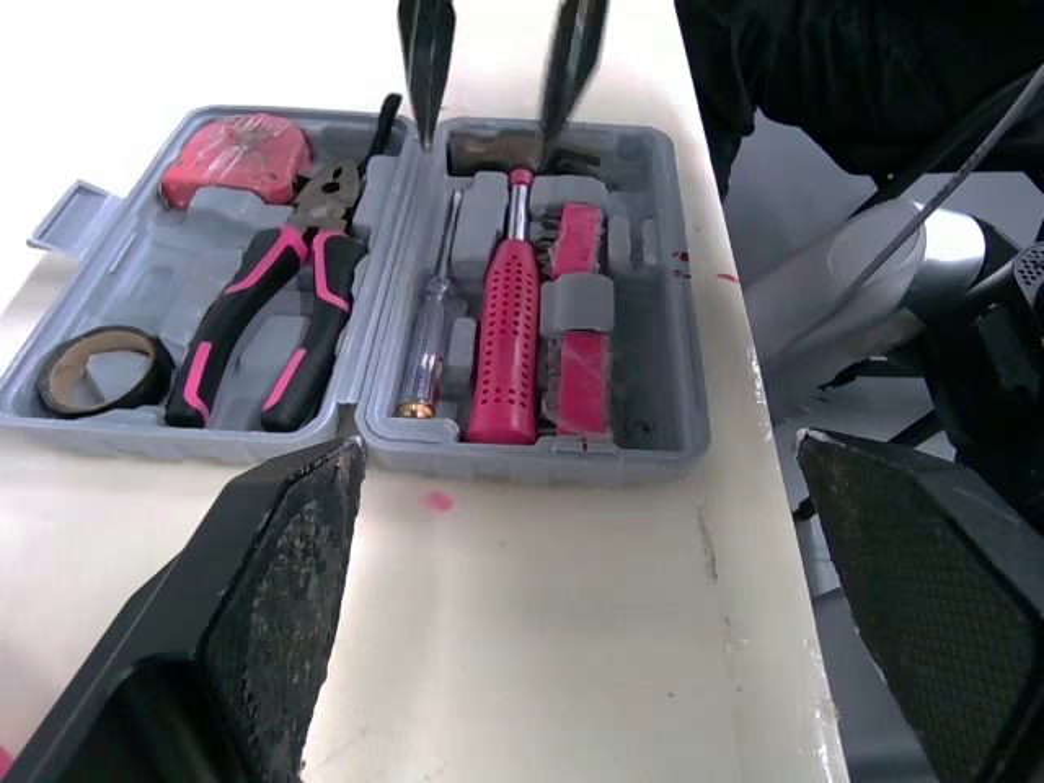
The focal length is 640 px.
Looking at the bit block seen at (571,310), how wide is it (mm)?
28 mm.
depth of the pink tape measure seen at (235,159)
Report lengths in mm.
294 mm.
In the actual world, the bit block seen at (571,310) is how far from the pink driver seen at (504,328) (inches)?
1.1 in.
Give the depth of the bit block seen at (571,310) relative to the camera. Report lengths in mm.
245 mm.
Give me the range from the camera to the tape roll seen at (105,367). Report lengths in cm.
21.9 cm.
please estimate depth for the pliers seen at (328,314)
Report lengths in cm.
23.8 cm.
